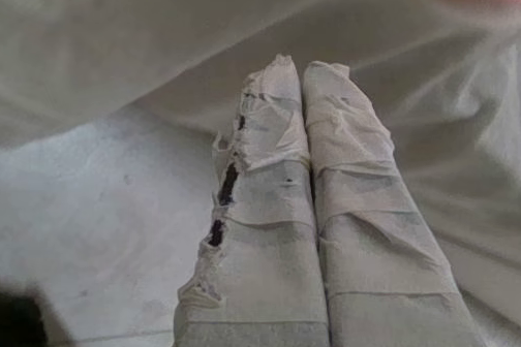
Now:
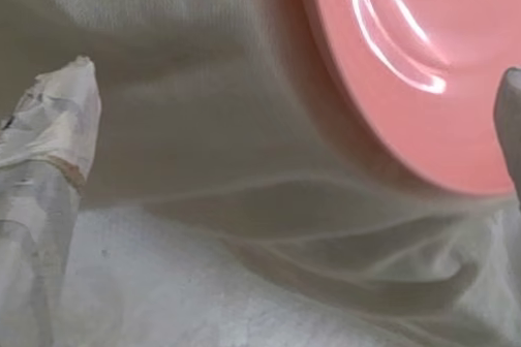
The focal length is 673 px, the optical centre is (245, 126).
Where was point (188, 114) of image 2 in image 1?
out of view
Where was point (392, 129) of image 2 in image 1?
out of view
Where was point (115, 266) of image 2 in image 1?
[137, 191]
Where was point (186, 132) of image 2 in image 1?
out of view
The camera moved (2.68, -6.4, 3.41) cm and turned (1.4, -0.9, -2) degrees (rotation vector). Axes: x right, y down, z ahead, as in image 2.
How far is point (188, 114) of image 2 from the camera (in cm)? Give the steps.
Match in image 1: out of view, so can't triangulate
Depth ≈ 21.0 cm
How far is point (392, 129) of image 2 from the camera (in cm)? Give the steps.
Match in image 1: out of view, so can't triangulate
Depth ≈ 20.0 cm
